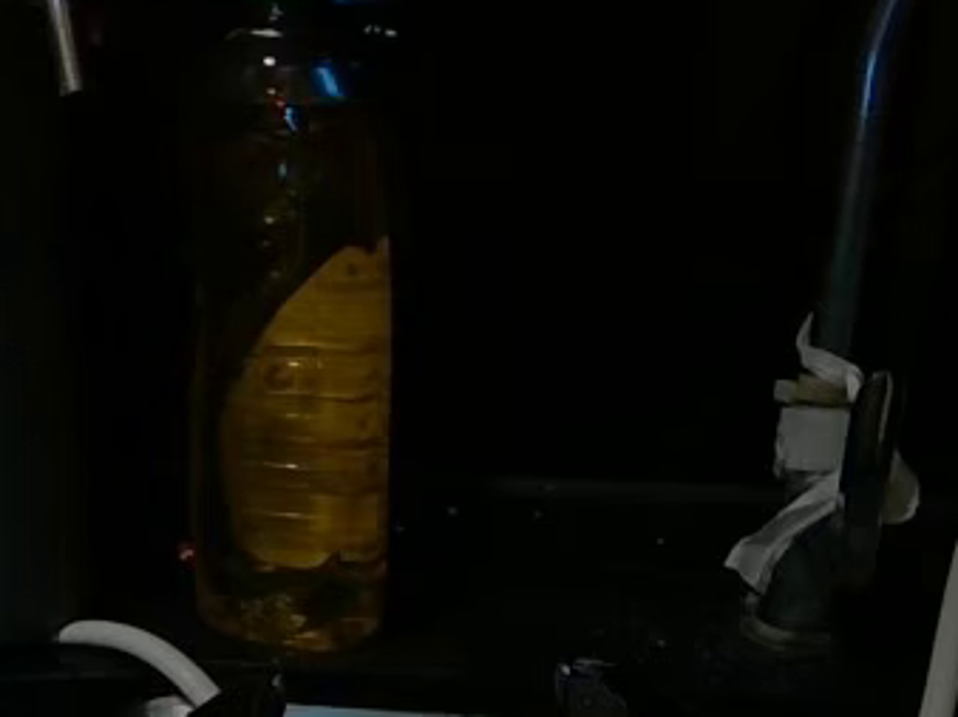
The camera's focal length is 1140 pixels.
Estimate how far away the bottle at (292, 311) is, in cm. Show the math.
Actual span ≈ 23.7 cm
Edges: (286, 650), (298, 29)
Span in pixels = √((298 - 286)² + (650 - 29)²) = 621 px
Distance from the camera = focal length × actual span / span in pixels = 1140 × 23.7 / 621 = 43.5 cm
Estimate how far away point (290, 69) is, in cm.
40.5
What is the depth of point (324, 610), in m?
0.464
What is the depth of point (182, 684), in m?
0.433
